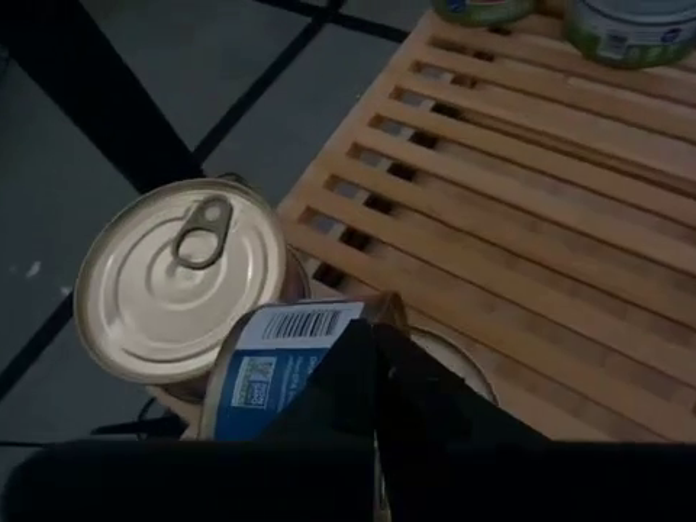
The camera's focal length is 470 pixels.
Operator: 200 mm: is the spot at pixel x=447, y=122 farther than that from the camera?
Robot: Yes.
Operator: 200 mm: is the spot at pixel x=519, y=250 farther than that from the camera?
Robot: Yes.
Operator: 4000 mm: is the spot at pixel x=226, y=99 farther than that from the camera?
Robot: No.
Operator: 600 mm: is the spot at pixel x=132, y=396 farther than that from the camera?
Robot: Yes.
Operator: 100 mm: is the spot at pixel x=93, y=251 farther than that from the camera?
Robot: Yes.
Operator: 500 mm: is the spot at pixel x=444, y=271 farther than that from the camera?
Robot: No.
